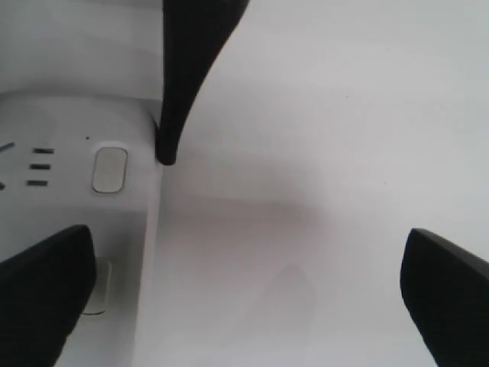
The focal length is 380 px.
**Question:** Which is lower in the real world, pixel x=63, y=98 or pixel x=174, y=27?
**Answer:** Pixel x=63, y=98 is lower.

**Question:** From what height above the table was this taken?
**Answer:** It's 16.8cm up.

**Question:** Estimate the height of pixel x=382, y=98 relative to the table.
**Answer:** It's 0.0cm up.

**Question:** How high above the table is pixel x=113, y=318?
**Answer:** It's 2.8cm up.

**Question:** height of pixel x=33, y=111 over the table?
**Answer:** It's 2.9cm up.

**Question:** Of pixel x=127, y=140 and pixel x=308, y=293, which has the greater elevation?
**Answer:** It's pixel x=127, y=140.

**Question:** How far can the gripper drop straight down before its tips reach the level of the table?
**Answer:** The drop is 4.4cm.

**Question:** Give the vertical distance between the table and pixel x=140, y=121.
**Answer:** Its height is 2.6cm.

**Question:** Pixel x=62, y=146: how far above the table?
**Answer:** Its height is 2.9cm.

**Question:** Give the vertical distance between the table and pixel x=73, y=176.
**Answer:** It's 2.9cm up.

